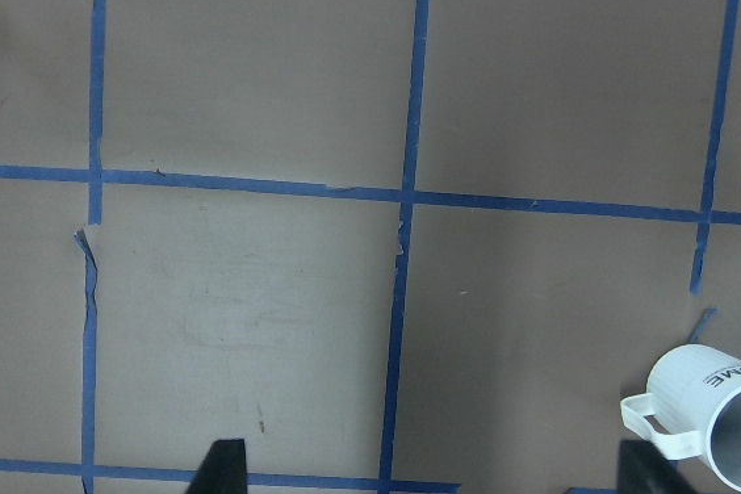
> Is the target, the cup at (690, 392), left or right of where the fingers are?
Right.
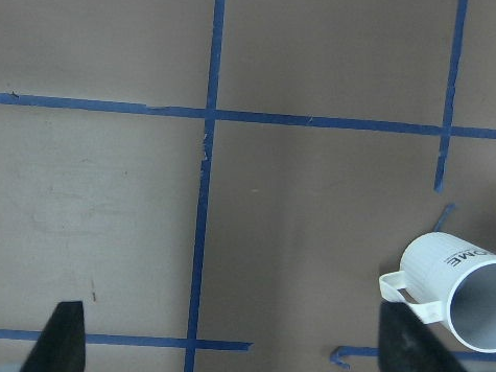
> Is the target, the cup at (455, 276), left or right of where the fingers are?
Right.
